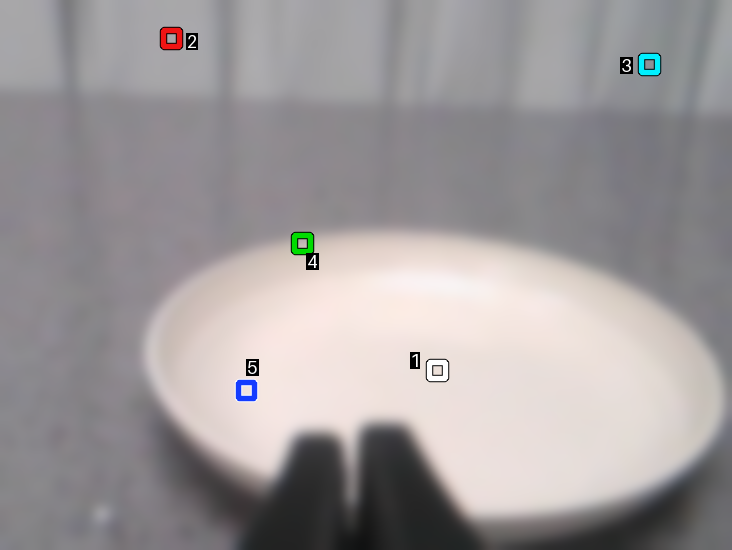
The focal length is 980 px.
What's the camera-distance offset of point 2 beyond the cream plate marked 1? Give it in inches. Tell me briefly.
Relative to the camera, point 2 is deeper than the cream plate marked 1 by 14.9 in.
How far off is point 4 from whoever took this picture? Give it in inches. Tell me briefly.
The range from the camera to point 4 is 16.9 in.
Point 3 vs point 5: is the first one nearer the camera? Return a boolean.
false
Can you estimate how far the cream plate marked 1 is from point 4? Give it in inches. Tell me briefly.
Straight-line distance, point 4 to the cream plate marked 1: 3.5 in.
